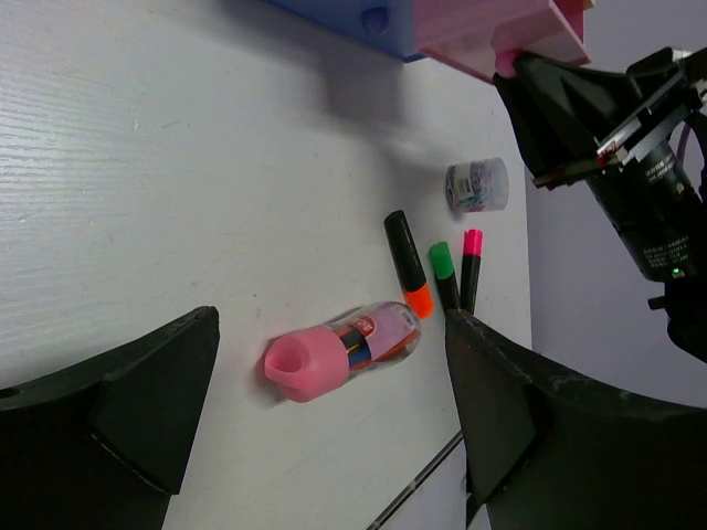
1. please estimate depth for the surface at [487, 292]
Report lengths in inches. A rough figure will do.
About 24 in.
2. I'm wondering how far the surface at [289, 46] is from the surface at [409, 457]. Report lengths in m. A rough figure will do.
About 0.37 m.
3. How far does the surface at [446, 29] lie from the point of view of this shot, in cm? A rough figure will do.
About 25 cm.
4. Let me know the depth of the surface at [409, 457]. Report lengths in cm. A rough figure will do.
About 42 cm.
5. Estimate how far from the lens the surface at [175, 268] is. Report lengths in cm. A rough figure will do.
About 22 cm.
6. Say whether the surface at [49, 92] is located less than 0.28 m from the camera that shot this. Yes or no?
Yes.
